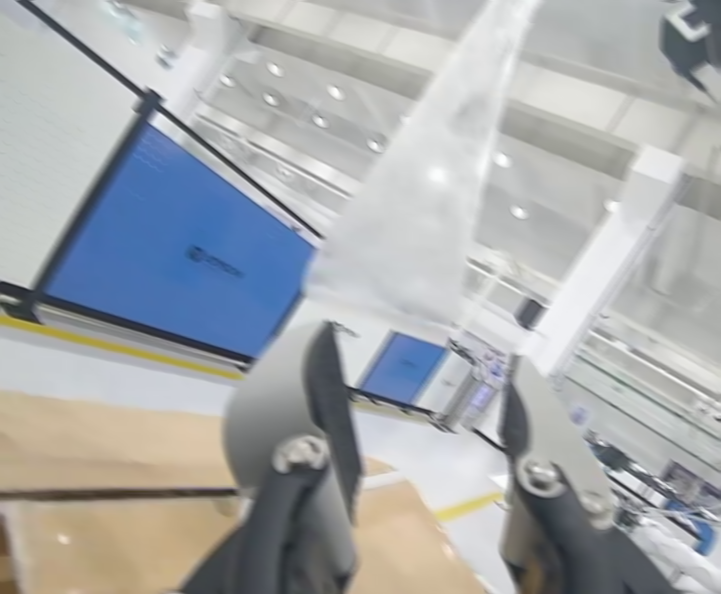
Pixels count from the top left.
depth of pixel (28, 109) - 6.2 feet
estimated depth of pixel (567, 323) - 16.1 feet
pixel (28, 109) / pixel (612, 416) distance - 21.7 feet
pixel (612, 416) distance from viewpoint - 18.9 feet
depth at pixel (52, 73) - 6.3 feet
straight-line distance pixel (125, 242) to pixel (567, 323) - 14.4 feet
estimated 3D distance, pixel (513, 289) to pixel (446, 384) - 6.0 feet
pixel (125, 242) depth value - 7.7 feet
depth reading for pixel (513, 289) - 20.2 feet
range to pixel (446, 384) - 17.3 feet
